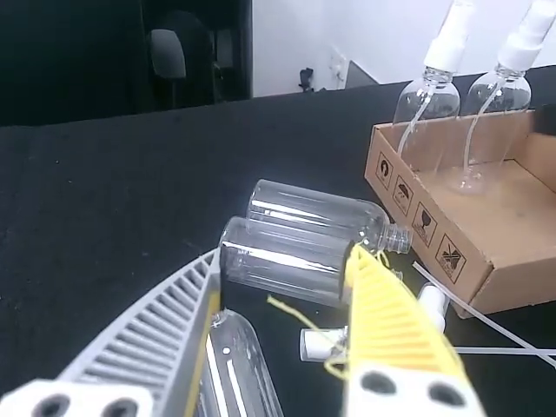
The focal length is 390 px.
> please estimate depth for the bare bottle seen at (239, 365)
about 22.8 cm
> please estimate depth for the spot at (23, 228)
about 33.5 cm
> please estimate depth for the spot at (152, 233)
about 33.0 cm
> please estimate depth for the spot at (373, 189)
about 37.5 cm
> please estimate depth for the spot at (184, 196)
about 37.0 cm
